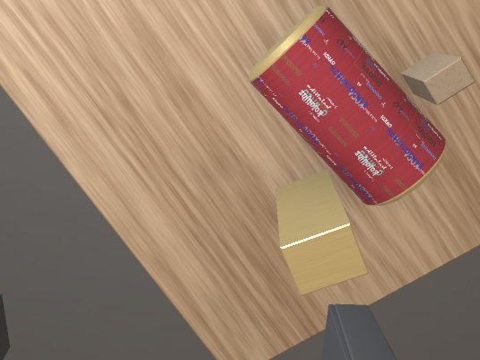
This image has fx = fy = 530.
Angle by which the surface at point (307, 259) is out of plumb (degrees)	90 degrees
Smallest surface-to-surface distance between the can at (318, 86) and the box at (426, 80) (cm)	0.7 centimetres
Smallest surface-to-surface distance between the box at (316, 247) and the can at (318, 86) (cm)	0.6 centimetres
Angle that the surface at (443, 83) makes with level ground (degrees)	0 degrees
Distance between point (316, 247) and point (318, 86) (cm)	9.5 centimetres
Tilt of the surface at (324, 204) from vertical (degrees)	0 degrees
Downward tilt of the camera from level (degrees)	74 degrees
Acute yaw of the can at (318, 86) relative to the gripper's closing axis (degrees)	44 degrees
